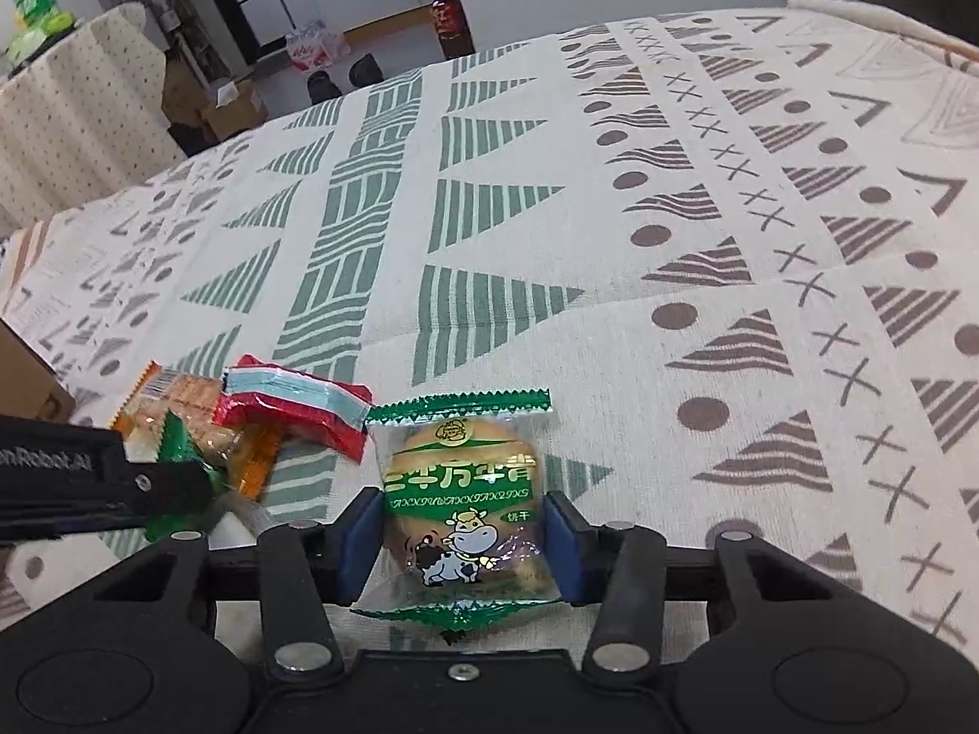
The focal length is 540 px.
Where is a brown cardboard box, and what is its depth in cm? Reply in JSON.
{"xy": [244, 113], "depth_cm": 176.5}
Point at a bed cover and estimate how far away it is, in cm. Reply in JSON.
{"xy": [744, 234], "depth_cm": 21.3}
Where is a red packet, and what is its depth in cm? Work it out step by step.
Location: (325, 411)
Edge pixels: (288, 431), (304, 373)
Size in the image = sqrt((304 - 288)**2 + (431 - 373)**2) = 60 px
True size ~ 2.4 cm
Distance = focal length * true size / size in the image = 540 * 2.4 / 60 = 21.6 cm
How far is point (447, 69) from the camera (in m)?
0.438
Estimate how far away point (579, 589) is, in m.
0.095
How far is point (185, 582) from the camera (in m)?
0.070
